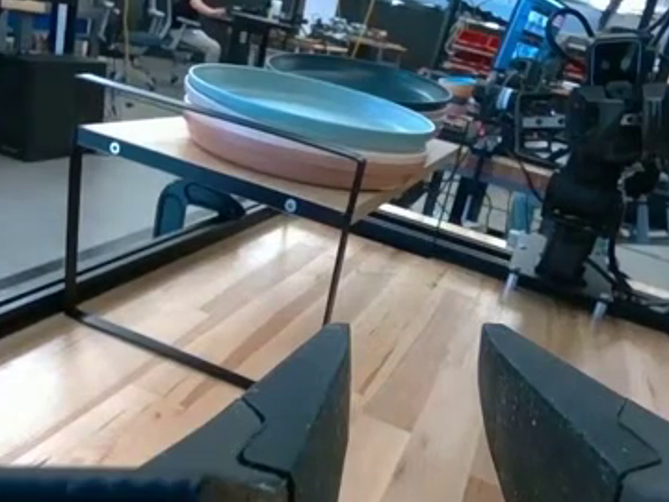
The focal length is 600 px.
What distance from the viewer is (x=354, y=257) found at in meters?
0.723

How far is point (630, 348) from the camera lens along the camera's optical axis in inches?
24.87

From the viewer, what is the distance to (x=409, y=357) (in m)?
0.515

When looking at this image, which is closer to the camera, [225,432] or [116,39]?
[225,432]

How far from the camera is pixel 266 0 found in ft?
14.892

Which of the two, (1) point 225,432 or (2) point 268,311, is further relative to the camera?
(2) point 268,311

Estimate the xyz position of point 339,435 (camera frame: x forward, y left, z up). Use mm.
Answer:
(88, -1, -27)

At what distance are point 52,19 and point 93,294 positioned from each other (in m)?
3.924

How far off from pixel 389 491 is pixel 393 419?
75 millimetres

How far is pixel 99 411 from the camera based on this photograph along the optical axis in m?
0.373

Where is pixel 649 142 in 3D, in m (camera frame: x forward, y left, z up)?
(0.516, -0.280, 0.097)

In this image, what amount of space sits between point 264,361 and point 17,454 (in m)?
0.180

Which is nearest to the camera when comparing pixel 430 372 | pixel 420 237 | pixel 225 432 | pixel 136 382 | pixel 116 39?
pixel 225 432

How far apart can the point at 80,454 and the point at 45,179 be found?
3.351 meters

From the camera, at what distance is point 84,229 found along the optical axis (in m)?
2.718

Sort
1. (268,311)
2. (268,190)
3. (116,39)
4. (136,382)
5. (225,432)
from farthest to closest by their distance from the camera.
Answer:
(116,39)
(268,311)
(136,382)
(268,190)
(225,432)

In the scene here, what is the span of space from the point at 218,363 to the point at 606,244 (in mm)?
538

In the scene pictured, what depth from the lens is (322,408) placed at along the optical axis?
73 millimetres

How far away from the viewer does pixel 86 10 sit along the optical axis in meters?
4.074

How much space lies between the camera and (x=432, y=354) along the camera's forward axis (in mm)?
530

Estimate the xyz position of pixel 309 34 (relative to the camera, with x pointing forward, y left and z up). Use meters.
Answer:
(4.626, 0.188, 1.665)

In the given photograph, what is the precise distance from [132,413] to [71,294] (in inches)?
5.38

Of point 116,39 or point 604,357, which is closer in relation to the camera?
point 604,357
